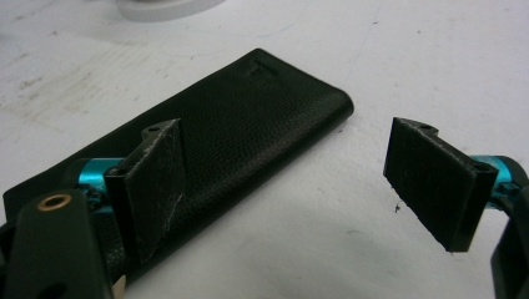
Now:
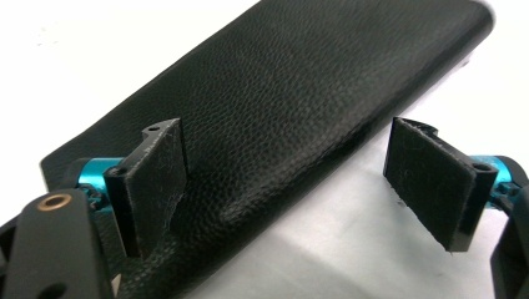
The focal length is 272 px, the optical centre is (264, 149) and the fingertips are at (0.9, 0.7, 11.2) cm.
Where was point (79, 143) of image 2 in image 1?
[44, 178]
